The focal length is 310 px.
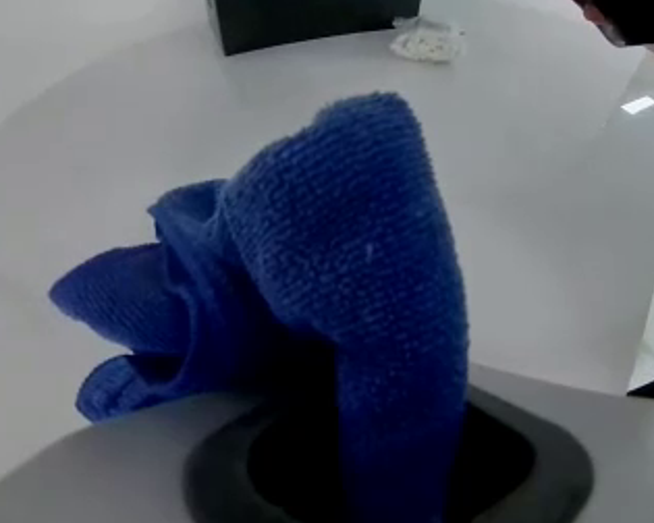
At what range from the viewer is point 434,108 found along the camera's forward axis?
218 millimetres

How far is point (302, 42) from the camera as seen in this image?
286 mm

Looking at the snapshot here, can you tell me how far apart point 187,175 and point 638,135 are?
0.394 m

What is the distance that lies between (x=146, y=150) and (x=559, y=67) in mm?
445

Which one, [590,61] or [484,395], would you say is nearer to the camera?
[484,395]

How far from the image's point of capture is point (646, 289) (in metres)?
0.129

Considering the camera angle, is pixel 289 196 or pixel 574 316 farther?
pixel 574 316

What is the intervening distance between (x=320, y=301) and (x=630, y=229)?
0.216 m

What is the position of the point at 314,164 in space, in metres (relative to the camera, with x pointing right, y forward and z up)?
(-0.003, 0.059, 0.019)

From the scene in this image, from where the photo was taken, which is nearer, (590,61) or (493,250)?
(493,250)

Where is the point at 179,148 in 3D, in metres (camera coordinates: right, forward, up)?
(-0.106, 0.205, 0.076)

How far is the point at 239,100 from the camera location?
233mm

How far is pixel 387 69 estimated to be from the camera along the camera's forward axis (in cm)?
25.2

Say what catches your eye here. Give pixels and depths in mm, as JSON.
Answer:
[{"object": "blue cloth", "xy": [349, 235], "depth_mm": 61}]

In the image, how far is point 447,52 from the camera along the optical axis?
0.245m

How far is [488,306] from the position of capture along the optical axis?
13.7cm

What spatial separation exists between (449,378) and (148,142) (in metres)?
0.245

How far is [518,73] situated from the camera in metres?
0.253
